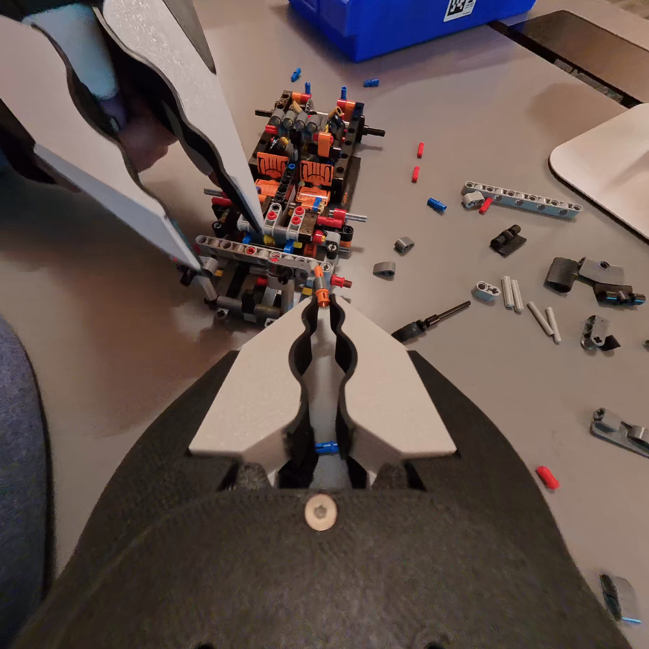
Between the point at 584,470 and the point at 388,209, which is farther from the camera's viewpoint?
the point at 388,209

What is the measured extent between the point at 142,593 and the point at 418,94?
1.284 ft

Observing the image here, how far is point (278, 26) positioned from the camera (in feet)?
1.14

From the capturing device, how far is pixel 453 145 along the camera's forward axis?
251mm

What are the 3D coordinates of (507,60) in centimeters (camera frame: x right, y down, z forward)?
(20.7, -29.8, 30.8)

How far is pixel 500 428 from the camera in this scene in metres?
0.15

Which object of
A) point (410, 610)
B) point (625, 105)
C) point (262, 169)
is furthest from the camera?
point (625, 105)

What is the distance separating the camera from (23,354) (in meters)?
0.17

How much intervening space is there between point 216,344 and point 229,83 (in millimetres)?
303

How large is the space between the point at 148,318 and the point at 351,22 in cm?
34.1

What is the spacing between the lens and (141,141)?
0.16 m

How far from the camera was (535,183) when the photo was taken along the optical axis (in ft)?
0.75

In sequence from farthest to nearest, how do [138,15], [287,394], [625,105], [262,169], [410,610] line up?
[625,105] > [262,169] > [138,15] > [287,394] > [410,610]

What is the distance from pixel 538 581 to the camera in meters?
0.04

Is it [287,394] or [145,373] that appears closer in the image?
[287,394]

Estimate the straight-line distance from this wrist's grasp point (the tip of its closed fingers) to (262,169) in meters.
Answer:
0.12

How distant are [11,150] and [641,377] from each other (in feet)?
1.10

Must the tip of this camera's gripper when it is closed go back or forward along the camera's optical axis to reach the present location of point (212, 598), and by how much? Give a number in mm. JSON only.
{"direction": "back", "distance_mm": 113}

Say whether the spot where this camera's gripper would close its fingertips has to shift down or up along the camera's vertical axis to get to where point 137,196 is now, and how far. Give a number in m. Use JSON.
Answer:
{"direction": "up", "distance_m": 0.036}

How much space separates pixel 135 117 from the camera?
15.6 cm

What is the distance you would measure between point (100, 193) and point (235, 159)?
5.5 centimetres

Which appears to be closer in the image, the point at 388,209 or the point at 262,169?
the point at 262,169

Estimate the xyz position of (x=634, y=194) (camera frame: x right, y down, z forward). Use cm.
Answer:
(24.9, -10.5, 21.8)

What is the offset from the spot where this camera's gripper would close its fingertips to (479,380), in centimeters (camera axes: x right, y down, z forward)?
(9.2, 4.9, 1.1)

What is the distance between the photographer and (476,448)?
6.4cm

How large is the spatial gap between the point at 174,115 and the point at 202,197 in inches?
4.09

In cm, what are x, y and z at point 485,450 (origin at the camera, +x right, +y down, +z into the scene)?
(3.8, 3.0, 6.4)
